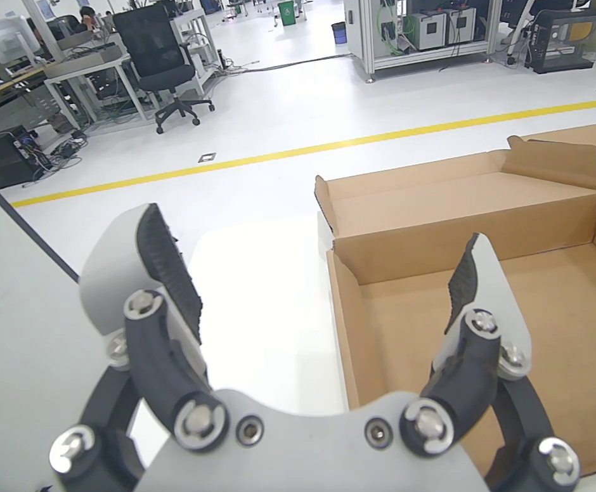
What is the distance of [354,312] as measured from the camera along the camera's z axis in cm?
29.9

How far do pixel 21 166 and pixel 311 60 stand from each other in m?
3.34

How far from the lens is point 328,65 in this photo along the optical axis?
3463 millimetres

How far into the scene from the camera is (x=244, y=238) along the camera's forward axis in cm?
48.0

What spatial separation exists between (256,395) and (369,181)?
40.1 cm

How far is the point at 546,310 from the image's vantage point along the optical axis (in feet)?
0.96

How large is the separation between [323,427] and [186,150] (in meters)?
2.83

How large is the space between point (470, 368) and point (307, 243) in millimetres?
385

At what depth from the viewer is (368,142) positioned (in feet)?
6.77

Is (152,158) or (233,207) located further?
(152,158)

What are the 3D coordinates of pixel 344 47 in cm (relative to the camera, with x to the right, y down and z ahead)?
(60.6, -259.7, 371.3)

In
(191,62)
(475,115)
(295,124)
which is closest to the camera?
(475,115)

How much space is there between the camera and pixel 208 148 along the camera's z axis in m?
2.51

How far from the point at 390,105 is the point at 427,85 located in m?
0.50

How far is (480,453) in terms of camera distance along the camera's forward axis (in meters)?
0.23

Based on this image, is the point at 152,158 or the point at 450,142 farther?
the point at 152,158

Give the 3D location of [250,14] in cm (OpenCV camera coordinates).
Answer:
(-98.7, -473.8, 577.2)

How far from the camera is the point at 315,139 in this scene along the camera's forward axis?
2248 mm

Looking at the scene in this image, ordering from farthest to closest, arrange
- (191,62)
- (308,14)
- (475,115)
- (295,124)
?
(308,14)
(191,62)
(295,124)
(475,115)

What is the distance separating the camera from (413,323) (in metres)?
0.32

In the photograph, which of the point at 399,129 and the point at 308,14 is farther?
the point at 308,14

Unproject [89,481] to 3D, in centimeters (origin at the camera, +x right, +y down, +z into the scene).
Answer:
(-4.3, 4.9, 6.4)

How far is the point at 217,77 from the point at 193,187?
2635mm
